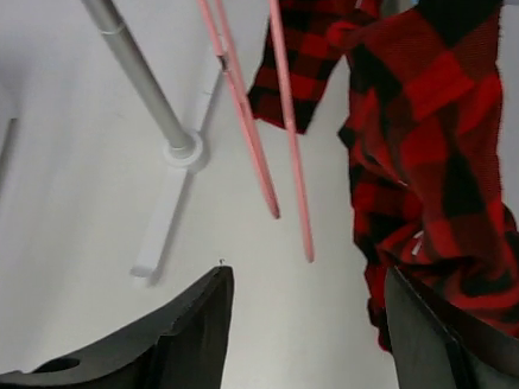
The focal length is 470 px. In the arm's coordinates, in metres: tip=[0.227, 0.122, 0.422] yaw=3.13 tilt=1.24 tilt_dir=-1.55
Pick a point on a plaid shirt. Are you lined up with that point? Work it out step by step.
Plaid shirt: pixel (422, 126)
Where the gripper would land if lowered straight down: (342, 362)
Offset right in the picture ≈ 0.053 m
Offset up in the picture ≈ 0.094 m
Picture right, in the arm's axes = (cos(yaw), sin(yaw)) = (cos(3.13), sin(3.13)) = (-1.000, 0.012)
Picture up, in the arm's axes = (-sin(yaw), cos(yaw)) = (-0.012, -1.000)
Move = offset right * picture right + offset up * picture up = 0.053 * (-1.000, 0.012) + 0.094 * (-0.012, -1.000) = (-0.054, -0.093) m
New position = tip + move = (0.227, 0.122) + (-0.054, -0.093) = (0.173, 0.029) m
Length of the move = sqrt((-0.054)^2 + (-0.093)^2) = 0.108 m
Lined up (within 0.02 m)? 0.108 >= 0.02, so no
